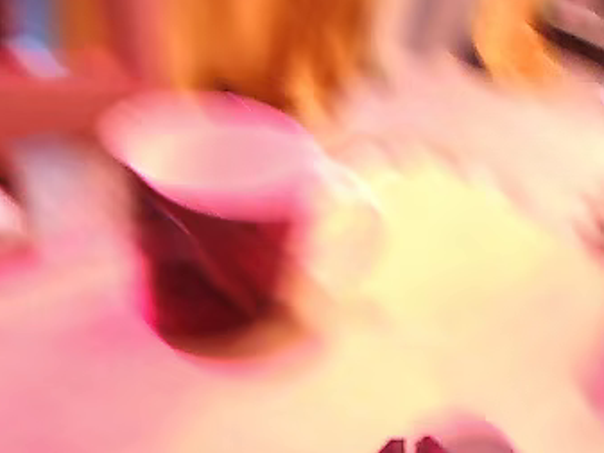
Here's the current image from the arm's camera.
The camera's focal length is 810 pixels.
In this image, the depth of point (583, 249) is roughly 43.8 centimeters.
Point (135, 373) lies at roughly 32.1 centimeters from the camera.
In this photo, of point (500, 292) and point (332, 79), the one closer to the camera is point (500, 292).
